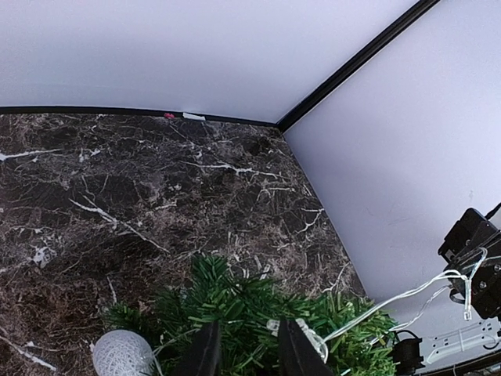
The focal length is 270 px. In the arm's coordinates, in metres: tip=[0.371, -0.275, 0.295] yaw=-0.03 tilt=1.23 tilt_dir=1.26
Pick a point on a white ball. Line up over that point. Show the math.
White ball: at (122, 352)
Going straight down, the gripper lands at: (145, 348)
Gap right in the picture ≈ -0.017 m
Gap up in the picture ≈ -0.008 m
Picture right, in the arm's axes = (cos(yaw), sin(yaw)) = (cos(-0.03), sin(-0.03)) = (1.000, -0.030)
Picture up, in the arm's axes = (-sin(yaw), cos(yaw)) = (0.030, 1.000)
Move = gap right * picture right + gap up * picture up = -0.017 * (1.000, -0.030) + (-0.008) * (0.030, 1.000) = (-0.017, -0.007) m
Target = tip + move = (0.371, -0.275) + (-0.017, -0.007) = (0.354, -0.282) m
Length of the move = sqrt((-0.017)^2 + (-0.007)^2) = 0.018 m
Lined up before moving (within 0.02 m)? 0.018 < 0.02, so yes
